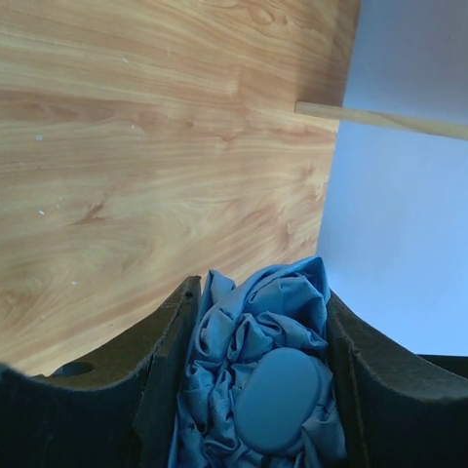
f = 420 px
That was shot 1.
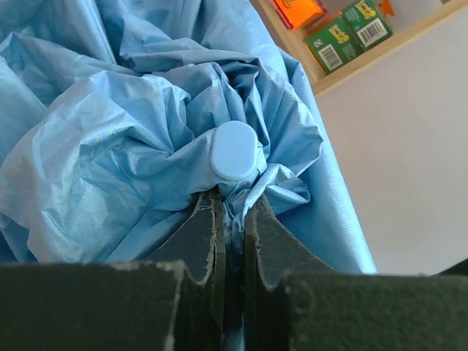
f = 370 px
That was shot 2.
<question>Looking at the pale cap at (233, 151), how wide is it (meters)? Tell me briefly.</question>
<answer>roughly 0.015 meters</answer>
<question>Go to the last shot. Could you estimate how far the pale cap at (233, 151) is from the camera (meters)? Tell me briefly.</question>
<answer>Roughly 0.122 meters from the viewpoint.</answer>
